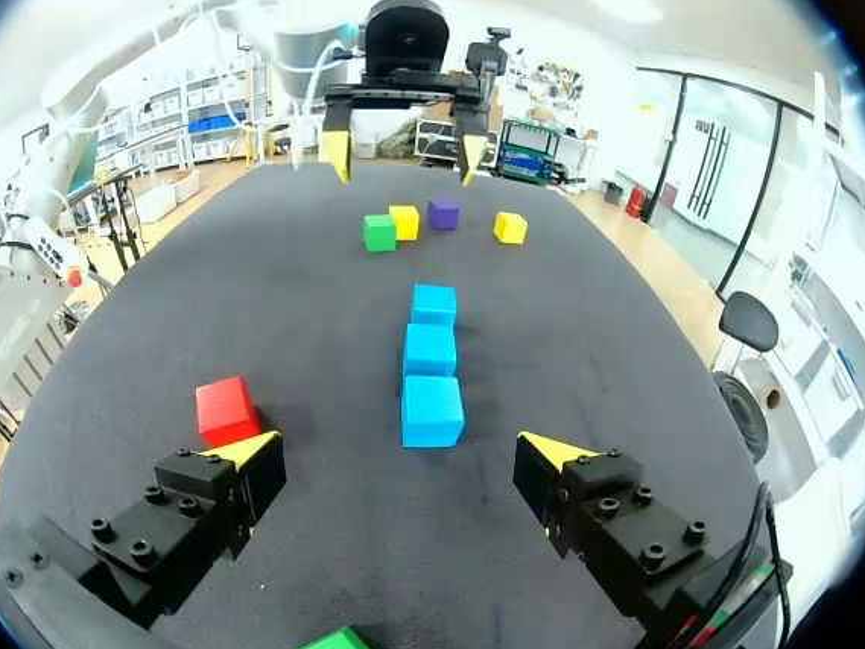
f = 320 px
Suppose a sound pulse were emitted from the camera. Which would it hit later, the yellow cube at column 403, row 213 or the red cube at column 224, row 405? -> the yellow cube
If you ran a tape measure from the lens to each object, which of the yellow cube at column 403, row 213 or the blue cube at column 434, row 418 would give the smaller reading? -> the blue cube
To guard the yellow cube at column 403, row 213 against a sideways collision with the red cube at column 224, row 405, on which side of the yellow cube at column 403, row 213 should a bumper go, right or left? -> left
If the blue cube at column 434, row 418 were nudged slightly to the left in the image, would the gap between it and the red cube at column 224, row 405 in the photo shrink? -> yes
